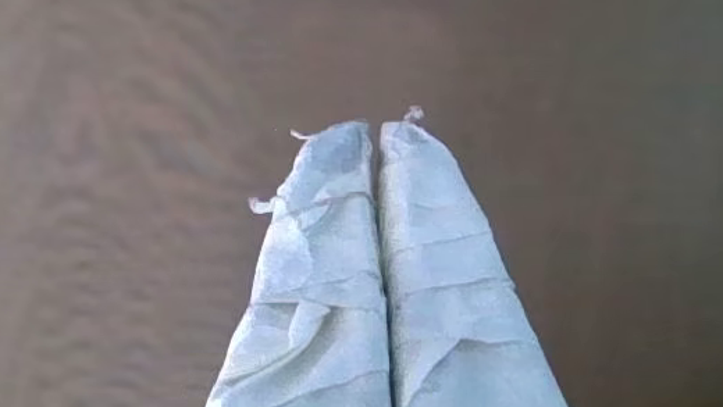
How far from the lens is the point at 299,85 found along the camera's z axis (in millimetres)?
582

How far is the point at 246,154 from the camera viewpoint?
584 millimetres

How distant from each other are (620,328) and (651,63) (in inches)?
6.79

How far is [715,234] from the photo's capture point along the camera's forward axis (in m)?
0.605

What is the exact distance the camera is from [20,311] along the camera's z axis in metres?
0.584

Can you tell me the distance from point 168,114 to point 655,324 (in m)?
0.345

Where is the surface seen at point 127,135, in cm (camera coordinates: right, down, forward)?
(-15.4, -4.5, 57.8)

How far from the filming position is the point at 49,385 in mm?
589

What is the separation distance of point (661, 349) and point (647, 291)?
4.0 cm

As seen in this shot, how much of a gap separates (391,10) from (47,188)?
0.825 feet

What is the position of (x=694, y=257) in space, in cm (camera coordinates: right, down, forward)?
(21.3, 3.5, 60.6)

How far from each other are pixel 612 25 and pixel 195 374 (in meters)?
0.353

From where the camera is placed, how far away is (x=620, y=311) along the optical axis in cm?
60.6

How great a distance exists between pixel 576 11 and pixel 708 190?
0.472ft

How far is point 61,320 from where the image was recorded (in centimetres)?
58.6

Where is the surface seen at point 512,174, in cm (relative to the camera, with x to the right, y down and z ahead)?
(9.5, -1.9, 59.4)

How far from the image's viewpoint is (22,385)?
1.931 feet

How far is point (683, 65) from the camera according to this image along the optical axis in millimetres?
594
